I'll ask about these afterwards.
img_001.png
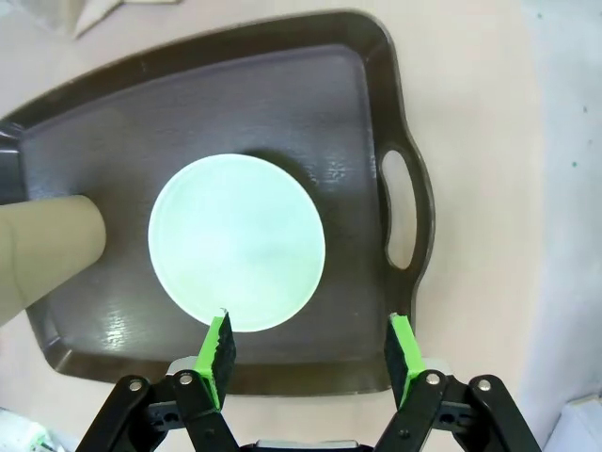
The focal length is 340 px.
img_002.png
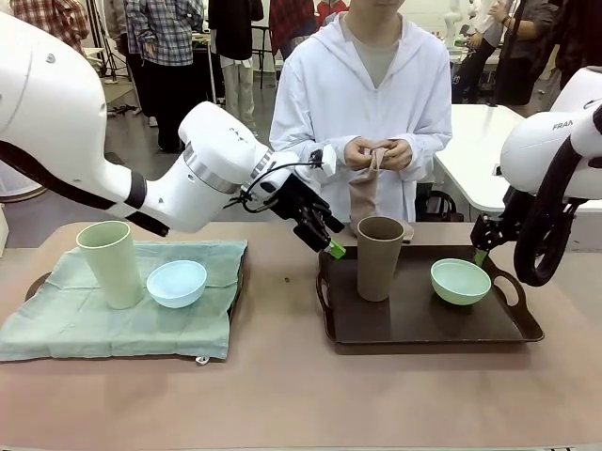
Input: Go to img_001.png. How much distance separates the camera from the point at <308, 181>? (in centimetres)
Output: 24.6 centimetres
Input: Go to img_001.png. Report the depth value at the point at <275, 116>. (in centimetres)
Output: 23.7 centimetres
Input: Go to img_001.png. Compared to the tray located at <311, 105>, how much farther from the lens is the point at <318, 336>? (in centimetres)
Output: 4.1 centimetres
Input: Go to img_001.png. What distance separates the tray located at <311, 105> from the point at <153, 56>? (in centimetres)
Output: 12.4 centimetres
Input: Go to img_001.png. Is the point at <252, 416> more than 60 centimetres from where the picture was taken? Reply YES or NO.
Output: NO
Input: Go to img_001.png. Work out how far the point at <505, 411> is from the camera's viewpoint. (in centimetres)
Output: 7.8 centimetres
